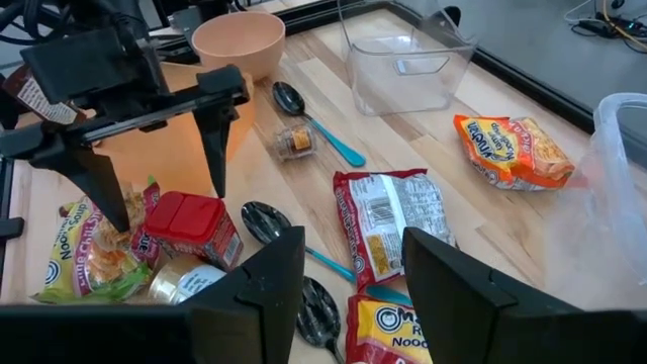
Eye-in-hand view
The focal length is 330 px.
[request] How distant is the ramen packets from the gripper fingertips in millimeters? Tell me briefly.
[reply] roughly 228 mm
